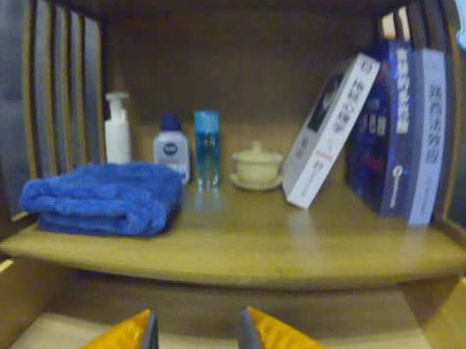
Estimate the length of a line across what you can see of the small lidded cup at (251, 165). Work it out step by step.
Actual size ~ 7.6 cm
Endpoints: (232, 162), (280, 171)
Size in pixels = sqrt((280 - 232)**2 + (171 - 162)**2) = 49 px
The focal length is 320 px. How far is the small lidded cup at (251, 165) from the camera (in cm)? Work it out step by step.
Distance = focal length * actual size / size in pixels = 320 * 7.6 / 49 = 49.6 cm
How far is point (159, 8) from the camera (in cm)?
48.3
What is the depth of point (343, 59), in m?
0.497
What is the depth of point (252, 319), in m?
0.131
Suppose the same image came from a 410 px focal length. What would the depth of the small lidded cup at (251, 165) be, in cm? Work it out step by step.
Distance = focal length * actual size / size in pixels = 410 * 7.6 / 49 = 63.6 cm
